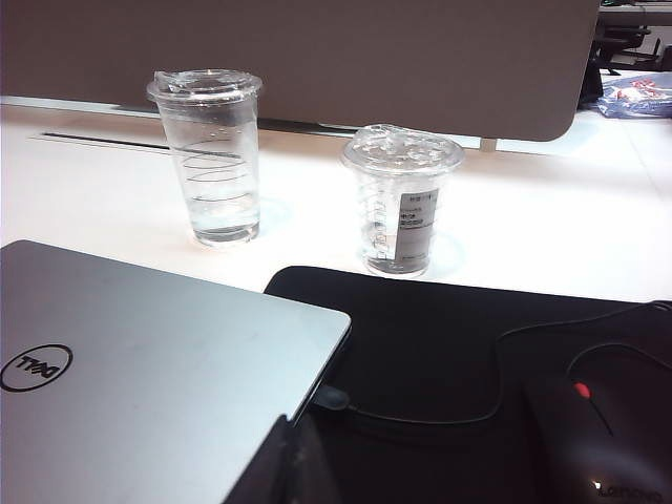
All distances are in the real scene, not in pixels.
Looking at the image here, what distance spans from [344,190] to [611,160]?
1.254 ft

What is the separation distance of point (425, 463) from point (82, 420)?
181 millimetres

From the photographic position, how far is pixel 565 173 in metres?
0.620

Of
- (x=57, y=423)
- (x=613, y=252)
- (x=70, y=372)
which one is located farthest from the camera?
(x=613, y=252)

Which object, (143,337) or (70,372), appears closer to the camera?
(70,372)

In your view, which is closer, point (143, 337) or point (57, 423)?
point (57, 423)

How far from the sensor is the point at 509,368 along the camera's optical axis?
31.0 cm

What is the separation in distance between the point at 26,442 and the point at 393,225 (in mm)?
269

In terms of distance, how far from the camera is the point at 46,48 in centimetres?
84.7

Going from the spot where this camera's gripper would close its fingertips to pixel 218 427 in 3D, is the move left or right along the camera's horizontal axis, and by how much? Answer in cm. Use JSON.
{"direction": "left", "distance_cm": 5.5}

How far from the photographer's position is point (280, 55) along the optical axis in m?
0.714

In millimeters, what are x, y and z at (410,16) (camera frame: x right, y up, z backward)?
(89, 307, -630)

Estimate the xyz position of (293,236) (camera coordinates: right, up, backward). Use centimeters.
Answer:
(-4.9, 1.4, -47.8)

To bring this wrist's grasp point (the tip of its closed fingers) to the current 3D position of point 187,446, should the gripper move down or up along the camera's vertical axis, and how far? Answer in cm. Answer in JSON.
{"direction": "down", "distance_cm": 6.0}

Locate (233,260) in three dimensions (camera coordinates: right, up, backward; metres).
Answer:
(-0.099, -0.010, -0.438)

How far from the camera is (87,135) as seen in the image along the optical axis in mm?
769

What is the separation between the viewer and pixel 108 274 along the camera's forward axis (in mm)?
375

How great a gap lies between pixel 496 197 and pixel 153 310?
0.397 m

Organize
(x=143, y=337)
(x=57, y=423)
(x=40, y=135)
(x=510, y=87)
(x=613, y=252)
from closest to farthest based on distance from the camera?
(x=57, y=423), (x=143, y=337), (x=613, y=252), (x=510, y=87), (x=40, y=135)

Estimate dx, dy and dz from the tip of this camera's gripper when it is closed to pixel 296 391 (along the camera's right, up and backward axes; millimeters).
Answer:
(-17, -42, -172)

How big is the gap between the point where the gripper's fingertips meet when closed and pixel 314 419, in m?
0.186

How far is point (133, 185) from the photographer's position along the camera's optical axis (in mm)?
594

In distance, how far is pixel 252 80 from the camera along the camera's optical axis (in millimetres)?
409

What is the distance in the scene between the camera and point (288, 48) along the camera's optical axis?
2.315ft

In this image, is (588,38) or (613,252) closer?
(613,252)

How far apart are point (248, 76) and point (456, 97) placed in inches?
13.80
